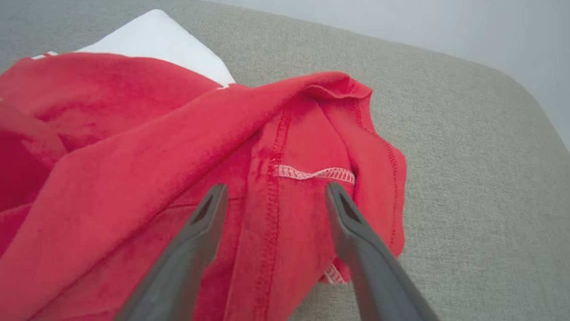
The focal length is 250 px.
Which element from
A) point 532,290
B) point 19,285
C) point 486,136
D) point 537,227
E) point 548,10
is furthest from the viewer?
point 548,10

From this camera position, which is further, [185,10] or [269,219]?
[185,10]

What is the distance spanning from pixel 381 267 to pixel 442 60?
35.3cm

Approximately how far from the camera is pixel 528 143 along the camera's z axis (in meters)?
0.27

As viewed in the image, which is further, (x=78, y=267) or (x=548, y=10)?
(x=548, y=10)

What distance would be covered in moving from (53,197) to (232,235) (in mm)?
78

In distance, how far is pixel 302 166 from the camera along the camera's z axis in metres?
0.14

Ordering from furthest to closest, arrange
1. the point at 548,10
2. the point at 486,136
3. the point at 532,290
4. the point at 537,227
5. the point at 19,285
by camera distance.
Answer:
the point at 548,10
the point at 486,136
the point at 537,227
the point at 532,290
the point at 19,285

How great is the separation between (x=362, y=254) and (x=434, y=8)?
525mm

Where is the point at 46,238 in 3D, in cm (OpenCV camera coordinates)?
(-9.6, 3.1, 9.2)

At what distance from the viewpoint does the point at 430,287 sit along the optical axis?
15.3 centimetres

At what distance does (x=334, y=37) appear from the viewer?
30.0 centimetres

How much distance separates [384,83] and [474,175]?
12.3cm

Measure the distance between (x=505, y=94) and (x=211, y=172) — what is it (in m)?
0.39

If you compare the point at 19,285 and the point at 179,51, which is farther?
the point at 179,51

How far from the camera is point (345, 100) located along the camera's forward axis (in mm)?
200

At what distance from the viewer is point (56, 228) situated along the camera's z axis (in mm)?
94

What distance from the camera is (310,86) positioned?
0.17m

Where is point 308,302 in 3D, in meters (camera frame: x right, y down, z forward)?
(0.014, 0.084, 0.137)

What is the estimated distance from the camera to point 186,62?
0.18 meters

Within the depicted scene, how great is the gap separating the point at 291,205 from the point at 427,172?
14.1cm

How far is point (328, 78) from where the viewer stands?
0.18 metres

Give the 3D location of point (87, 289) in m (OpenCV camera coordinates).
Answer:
(-0.090, 0.058, 0.103)
